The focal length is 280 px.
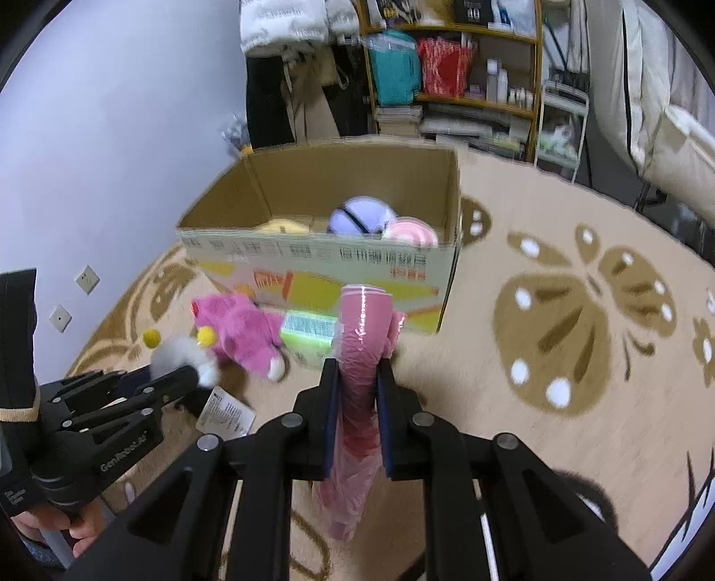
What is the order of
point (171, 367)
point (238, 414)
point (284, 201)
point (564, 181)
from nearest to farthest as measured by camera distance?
point (171, 367) → point (238, 414) → point (284, 201) → point (564, 181)

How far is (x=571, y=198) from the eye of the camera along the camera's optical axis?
35.3cm

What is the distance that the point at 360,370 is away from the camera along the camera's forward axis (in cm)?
10.8

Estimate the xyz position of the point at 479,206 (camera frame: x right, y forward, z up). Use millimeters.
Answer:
(171, 343, 126)

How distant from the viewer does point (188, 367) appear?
163mm

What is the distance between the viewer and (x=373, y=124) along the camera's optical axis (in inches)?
41.04

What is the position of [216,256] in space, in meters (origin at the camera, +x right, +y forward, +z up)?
(-0.126, 0.224, 0.036)

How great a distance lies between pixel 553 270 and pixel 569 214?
6.13 inches

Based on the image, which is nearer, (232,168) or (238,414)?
(238,414)

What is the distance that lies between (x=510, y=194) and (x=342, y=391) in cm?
40.2

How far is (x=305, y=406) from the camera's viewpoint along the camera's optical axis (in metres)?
0.084

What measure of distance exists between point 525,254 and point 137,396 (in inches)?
15.08

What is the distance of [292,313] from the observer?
0.688 ft

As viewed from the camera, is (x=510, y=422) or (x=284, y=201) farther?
(x=284, y=201)

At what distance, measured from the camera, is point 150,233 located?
2.995 ft

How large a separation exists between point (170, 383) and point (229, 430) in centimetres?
6.7

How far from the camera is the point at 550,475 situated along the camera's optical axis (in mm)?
46

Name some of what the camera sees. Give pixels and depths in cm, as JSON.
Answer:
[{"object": "cardboard box", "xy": [322, 263], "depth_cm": 19.5}]
